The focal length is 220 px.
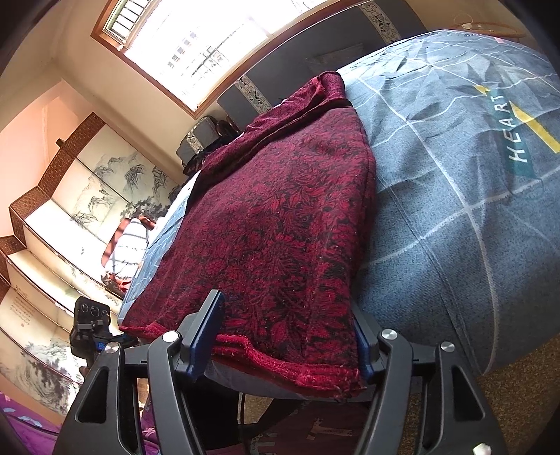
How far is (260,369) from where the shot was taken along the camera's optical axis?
10.8 cm

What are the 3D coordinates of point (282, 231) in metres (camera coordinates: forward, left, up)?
(0.161, -0.002, 0.005)

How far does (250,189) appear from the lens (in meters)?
0.249

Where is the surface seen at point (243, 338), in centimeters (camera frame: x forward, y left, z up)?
(12.7, 2.3, -6.5)

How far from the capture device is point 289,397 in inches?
4.86

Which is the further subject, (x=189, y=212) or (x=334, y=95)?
(x=189, y=212)

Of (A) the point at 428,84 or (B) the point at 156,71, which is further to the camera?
(B) the point at 156,71

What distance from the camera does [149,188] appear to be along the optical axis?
6.474ft

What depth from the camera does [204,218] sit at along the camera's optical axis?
1.015 feet

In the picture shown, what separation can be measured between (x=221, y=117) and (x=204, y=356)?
1949mm

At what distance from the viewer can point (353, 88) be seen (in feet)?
1.018

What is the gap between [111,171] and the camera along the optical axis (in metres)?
1.658

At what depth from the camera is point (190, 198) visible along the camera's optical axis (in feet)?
1.594

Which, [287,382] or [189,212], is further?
[189,212]

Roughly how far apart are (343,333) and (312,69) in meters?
1.444

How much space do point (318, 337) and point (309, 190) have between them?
12.0 centimetres

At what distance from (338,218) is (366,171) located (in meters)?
0.048
